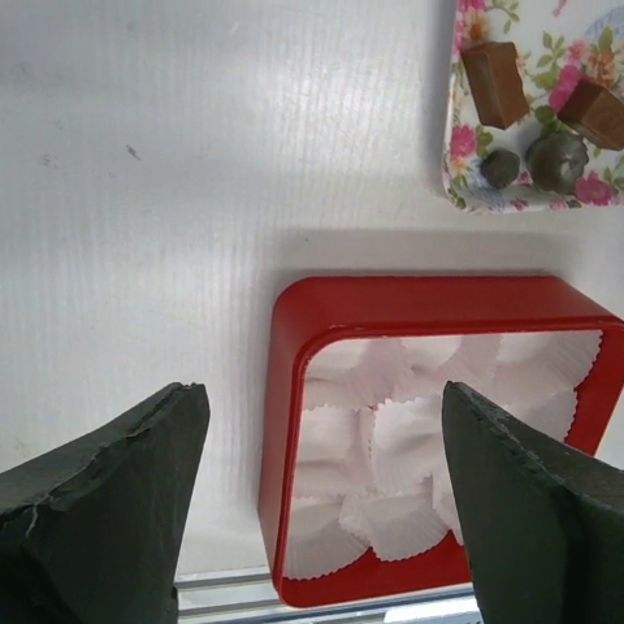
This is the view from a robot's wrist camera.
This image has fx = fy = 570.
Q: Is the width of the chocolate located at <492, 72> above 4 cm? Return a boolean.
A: false
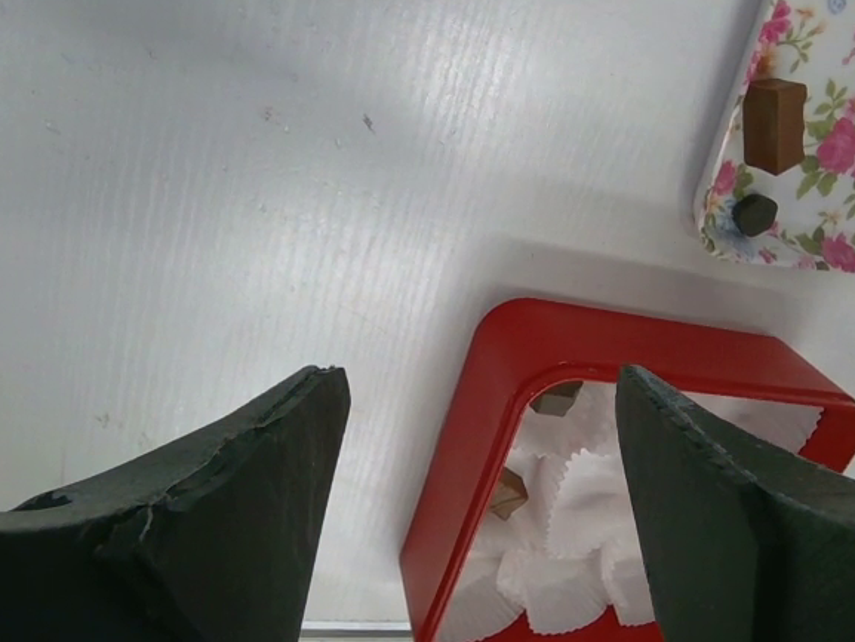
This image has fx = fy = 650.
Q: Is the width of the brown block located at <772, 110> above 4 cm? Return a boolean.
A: false
